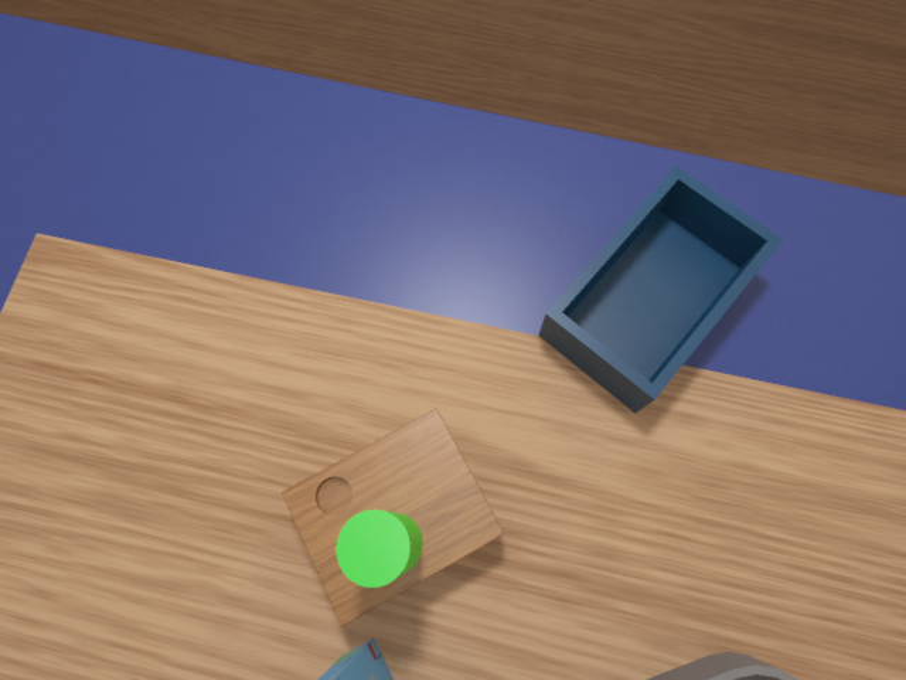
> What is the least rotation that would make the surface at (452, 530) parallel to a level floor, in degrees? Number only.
0
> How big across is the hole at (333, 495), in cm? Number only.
1.9
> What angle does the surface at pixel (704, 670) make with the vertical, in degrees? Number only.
0
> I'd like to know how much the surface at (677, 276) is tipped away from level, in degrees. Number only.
0
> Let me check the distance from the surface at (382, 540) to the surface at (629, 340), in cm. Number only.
19.5
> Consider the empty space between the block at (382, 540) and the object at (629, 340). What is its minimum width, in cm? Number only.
7.7
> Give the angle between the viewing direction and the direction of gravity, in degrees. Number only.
17
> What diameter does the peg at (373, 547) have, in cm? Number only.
2.9
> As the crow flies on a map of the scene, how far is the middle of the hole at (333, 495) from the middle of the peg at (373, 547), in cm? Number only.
3.8
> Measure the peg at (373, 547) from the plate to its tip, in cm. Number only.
6.4
